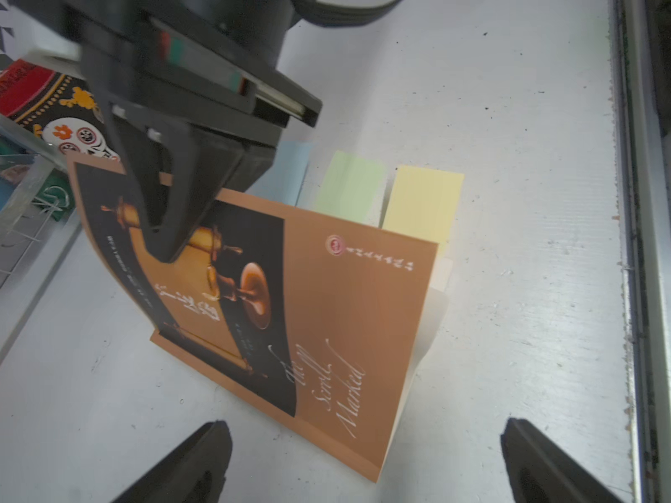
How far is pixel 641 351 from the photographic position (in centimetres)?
16.5

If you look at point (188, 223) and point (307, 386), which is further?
point (307, 386)

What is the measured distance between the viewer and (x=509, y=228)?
0.210m

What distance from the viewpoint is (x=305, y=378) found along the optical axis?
0.510ft

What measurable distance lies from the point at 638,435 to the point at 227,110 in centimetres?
25.7

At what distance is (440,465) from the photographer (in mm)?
166

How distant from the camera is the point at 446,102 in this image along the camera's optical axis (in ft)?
0.881

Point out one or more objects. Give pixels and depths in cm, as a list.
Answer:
- book (311, 305): 12.3 cm

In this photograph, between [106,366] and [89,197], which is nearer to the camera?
[89,197]

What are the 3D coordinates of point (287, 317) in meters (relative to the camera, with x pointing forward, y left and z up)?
(0.136, 0.023, -0.030)

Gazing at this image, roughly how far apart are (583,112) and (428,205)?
14.4 centimetres

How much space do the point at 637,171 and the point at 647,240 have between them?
5.2 centimetres

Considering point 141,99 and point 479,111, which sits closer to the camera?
point 141,99

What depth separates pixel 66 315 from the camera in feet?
0.958

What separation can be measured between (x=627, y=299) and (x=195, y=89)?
0.840 ft

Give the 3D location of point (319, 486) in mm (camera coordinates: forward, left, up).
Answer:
(176, 10, -142)

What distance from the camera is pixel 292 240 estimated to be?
4.49 inches

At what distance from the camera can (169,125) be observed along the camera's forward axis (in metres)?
0.105
